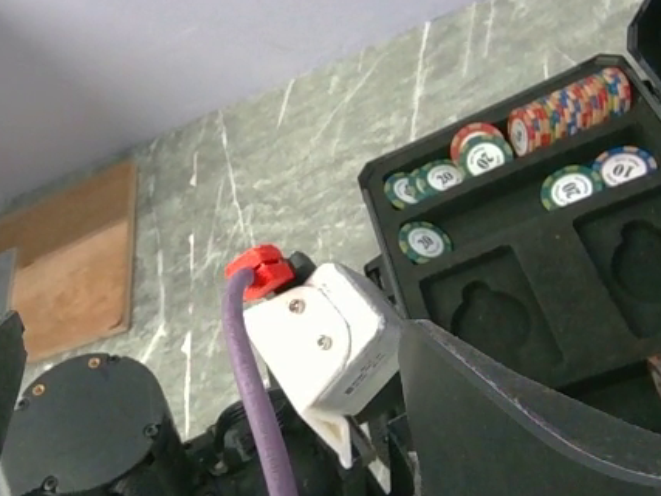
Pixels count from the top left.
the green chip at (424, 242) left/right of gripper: Right
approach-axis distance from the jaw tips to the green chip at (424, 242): 24.3 cm
